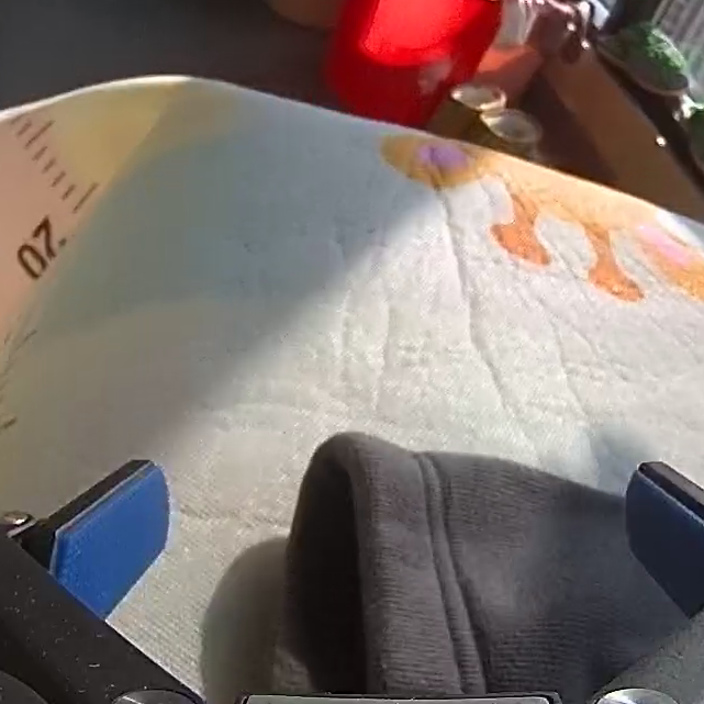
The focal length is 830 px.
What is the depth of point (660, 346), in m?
0.336
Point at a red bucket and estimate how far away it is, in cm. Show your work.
Location: (418, 25)
Edge pixels: (342, 6), (485, 51)
Span in pixels = √((485 − 342)² + (51 − 6)²) = 150 px
Actual span ≈ 26.9 cm
Distance from the camera = focal length × actual span / span in pixels = 830 × 26.9 / 150 = 148.8 cm
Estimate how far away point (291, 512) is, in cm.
20.5
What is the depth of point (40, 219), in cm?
39.3
